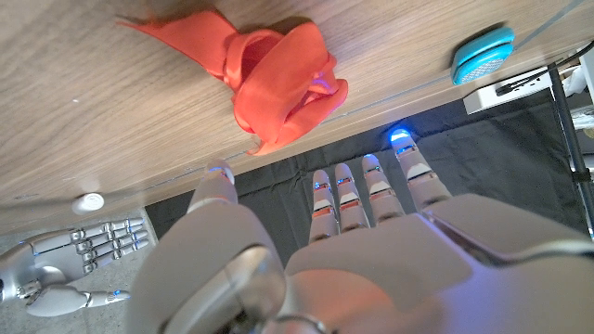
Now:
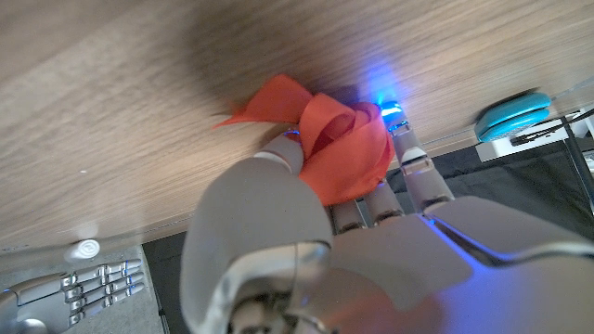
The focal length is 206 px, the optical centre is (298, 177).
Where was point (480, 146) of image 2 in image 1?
[467, 98]
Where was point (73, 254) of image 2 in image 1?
[80, 206]
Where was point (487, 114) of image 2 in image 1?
[458, 52]
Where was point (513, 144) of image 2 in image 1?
[498, 94]
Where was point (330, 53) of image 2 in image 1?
out of view
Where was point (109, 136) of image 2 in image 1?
[92, 59]
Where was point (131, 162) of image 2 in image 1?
[117, 93]
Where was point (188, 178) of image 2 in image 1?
[174, 119]
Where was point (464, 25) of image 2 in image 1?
out of view
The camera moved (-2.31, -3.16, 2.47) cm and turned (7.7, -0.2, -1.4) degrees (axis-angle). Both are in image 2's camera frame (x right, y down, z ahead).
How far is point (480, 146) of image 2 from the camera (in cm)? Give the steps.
In image 1: (467, 98)
Lens distortion: small, but non-square pixels can throw off triangulation
Estimated depth ≈ 54.5 cm
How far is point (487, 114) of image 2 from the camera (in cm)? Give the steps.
In image 1: (458, 52)
Lens distortion: small, but non-square pixels can throw off triangulation
Estimated depth ≈ 23.6 cm
